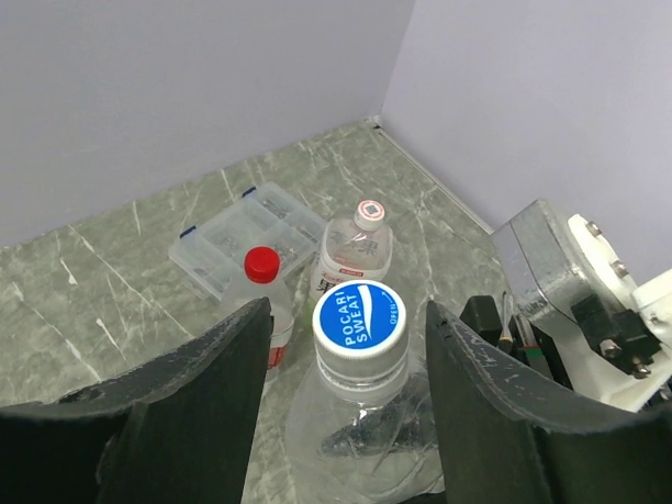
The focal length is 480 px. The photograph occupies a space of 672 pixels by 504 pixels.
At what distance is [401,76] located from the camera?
91.8 cm

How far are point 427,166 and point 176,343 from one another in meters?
0.60

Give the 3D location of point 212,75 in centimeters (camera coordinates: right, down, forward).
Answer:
(-17.0, -24.5, 66.9)

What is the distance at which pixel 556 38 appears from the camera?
2.196 ft

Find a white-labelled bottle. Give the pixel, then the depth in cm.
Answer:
(359, 248), 52.2 cm

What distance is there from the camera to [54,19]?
49.8cm

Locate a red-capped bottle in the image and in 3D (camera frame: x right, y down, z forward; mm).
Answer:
[260, 280], at (-67, 26, 437)

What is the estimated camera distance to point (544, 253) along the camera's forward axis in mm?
147

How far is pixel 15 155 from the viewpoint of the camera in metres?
0.57

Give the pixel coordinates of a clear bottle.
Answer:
(377, 427)

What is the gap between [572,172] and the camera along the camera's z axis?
73.1 centimetres

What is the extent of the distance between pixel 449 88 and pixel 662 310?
79.9 cm

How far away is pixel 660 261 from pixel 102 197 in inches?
32.63

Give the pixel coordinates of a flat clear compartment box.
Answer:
(233, 236)

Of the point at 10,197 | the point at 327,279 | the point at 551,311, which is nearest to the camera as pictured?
the point at 551,311

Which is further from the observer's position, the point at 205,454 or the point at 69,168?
the point at 69,168

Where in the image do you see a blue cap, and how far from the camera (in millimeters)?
(360, 316), 148 millimeters

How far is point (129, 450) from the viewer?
0.203ft

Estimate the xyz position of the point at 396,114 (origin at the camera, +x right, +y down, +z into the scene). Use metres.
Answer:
(0.127, -0.282, 0.969)

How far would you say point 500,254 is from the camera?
0.16 meters

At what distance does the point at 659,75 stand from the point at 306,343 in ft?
1.92

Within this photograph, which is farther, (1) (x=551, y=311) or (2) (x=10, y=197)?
(2) (x=10, y=197)
